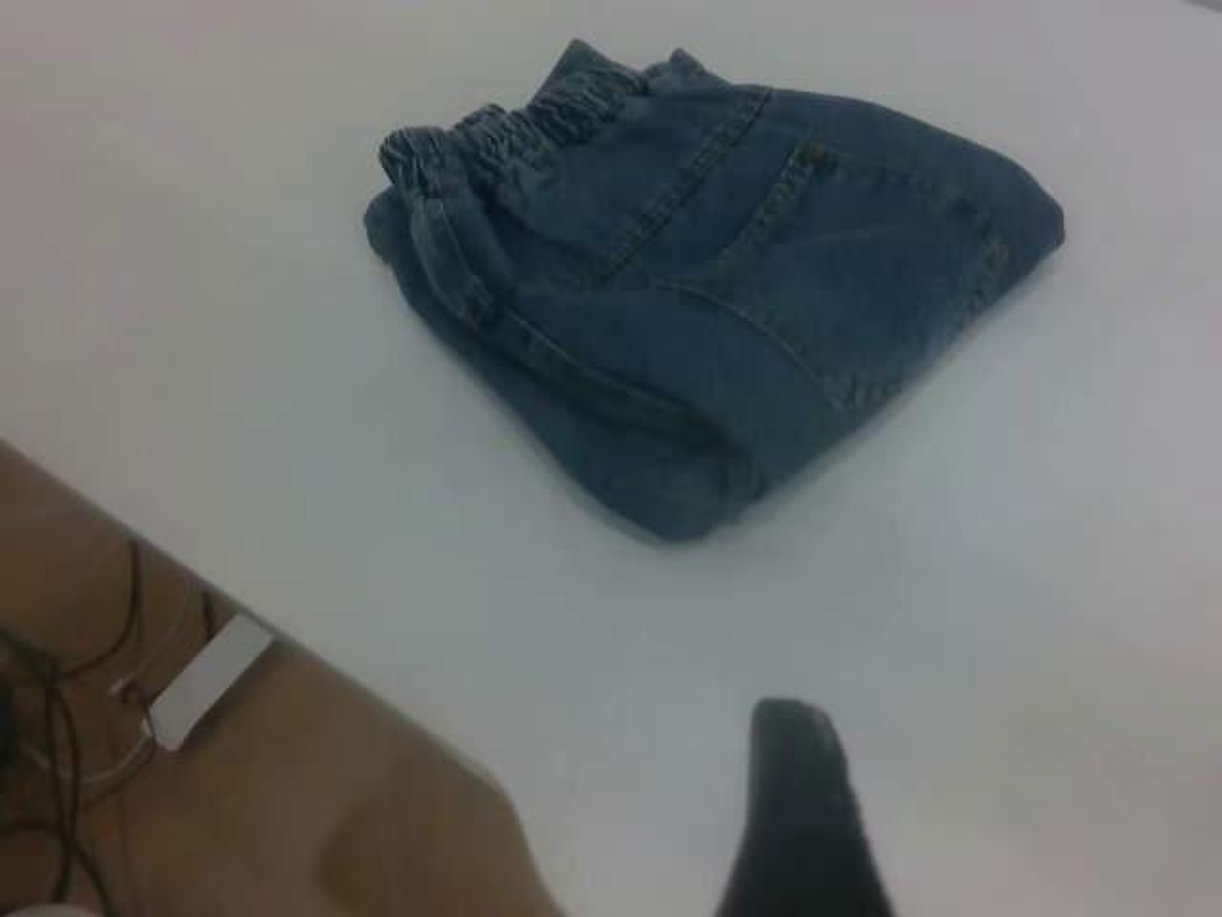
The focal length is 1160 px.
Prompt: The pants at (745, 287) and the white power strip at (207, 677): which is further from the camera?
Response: white power strip

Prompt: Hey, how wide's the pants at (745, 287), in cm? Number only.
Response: 21.9

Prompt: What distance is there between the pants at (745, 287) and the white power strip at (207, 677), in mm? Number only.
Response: 1202

